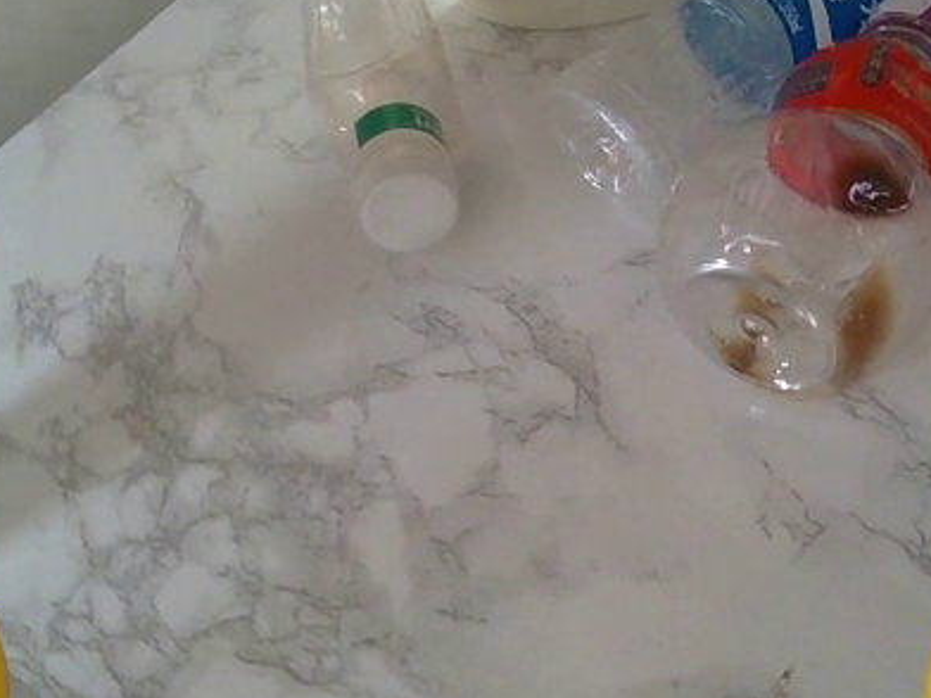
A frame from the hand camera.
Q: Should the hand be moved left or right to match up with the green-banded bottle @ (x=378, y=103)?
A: Left.
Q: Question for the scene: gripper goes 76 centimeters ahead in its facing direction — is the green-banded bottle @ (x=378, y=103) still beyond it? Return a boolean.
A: False
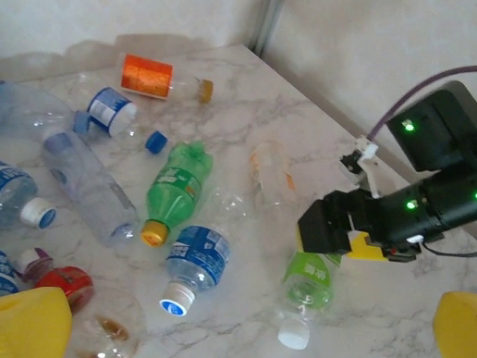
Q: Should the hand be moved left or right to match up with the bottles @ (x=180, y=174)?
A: Left.
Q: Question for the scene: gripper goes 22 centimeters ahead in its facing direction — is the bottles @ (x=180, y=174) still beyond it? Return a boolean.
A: True
